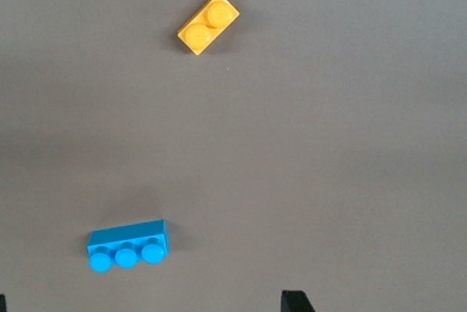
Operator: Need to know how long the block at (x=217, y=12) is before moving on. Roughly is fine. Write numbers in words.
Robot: Six centimetres
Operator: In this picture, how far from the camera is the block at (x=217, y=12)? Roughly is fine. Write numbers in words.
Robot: Forty-eight centimetres
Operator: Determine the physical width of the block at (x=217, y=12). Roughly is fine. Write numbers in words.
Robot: Three centimetres
